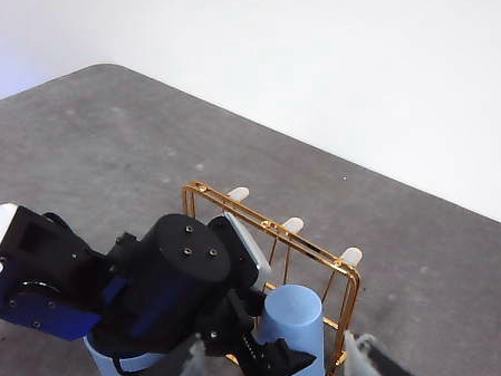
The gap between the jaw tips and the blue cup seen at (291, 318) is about 33.3 cm.
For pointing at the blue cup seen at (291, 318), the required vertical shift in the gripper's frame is down.
